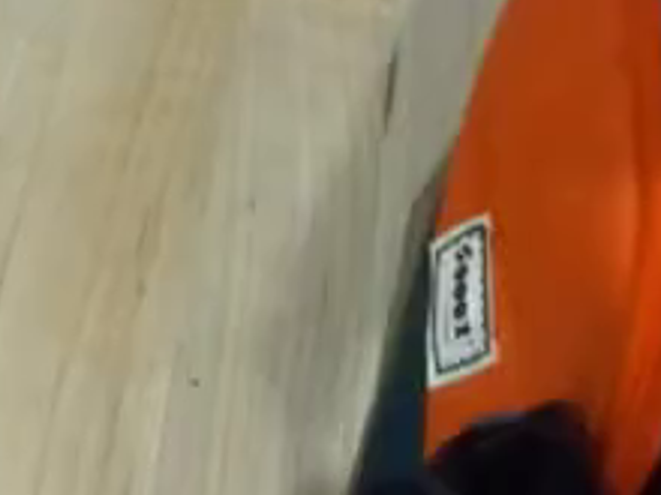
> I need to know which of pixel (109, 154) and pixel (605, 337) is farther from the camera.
pixel (109, 154)
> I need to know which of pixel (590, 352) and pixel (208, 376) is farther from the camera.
pixel (208, 376)
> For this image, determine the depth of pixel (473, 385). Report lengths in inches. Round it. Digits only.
9
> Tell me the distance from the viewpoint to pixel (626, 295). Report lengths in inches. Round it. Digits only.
8
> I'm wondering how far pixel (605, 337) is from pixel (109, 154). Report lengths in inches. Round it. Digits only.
6
